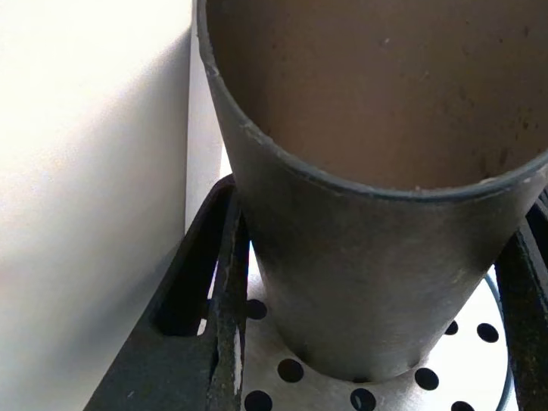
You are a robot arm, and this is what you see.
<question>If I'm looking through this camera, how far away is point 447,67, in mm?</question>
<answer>113 mm.</answer>
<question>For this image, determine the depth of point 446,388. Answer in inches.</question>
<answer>It's about 6.0 in away.</answer>
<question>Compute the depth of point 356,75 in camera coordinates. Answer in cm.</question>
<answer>Maybe 12.5 cm.</answer>
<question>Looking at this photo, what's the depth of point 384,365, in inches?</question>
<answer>Around 5.3 in.</answer>
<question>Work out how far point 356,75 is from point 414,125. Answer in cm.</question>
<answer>Straight line: 2.1 cm.</answer>
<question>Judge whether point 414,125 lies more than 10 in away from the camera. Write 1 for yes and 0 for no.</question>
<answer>0</answer>
